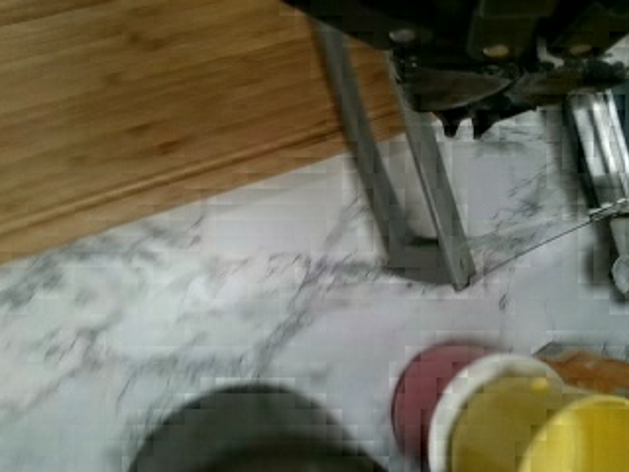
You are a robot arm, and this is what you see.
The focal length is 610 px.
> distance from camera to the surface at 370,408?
That's 0.447 meters.
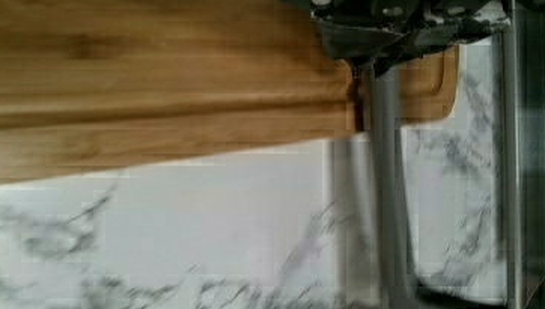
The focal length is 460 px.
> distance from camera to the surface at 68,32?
That's 0.140 meters.
